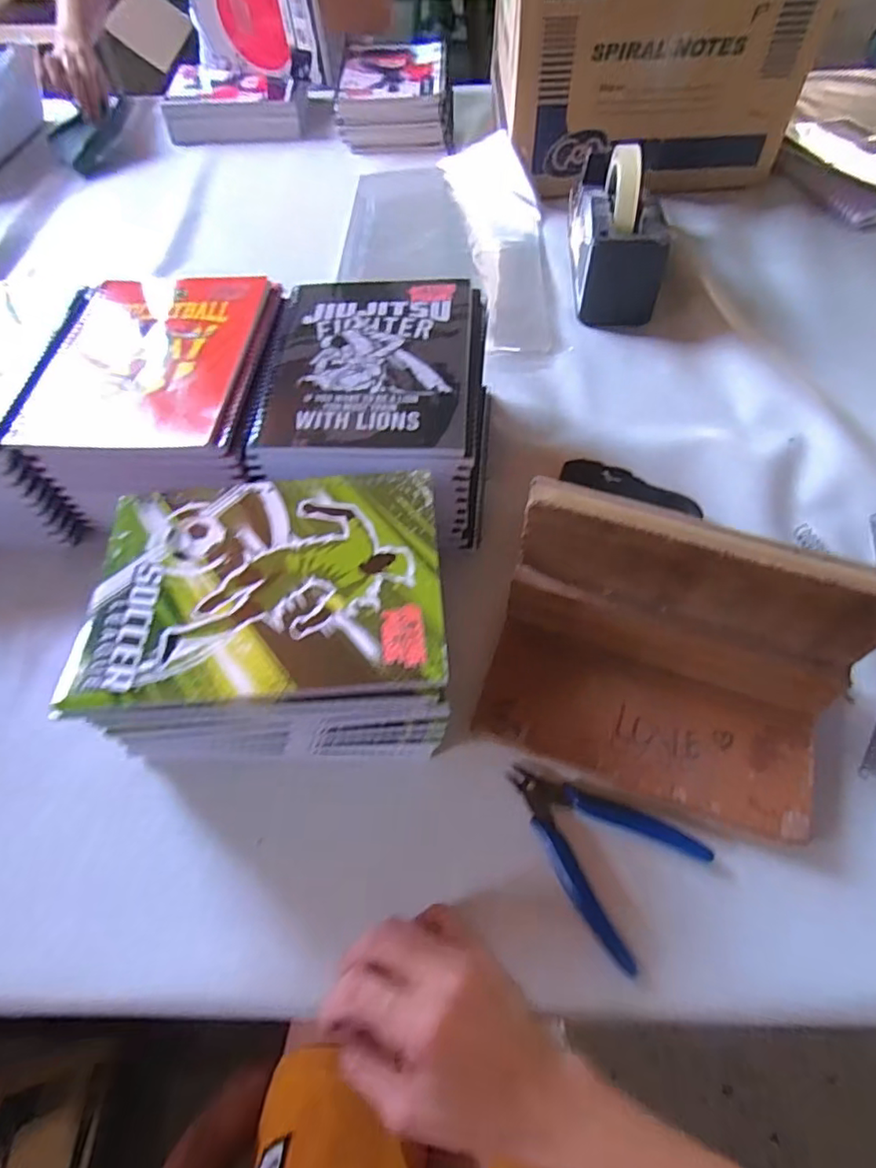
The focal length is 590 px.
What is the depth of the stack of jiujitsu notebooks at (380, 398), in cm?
49.0
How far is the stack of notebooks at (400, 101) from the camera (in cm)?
88.0
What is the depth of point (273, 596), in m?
0.324
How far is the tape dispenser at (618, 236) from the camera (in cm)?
62.8
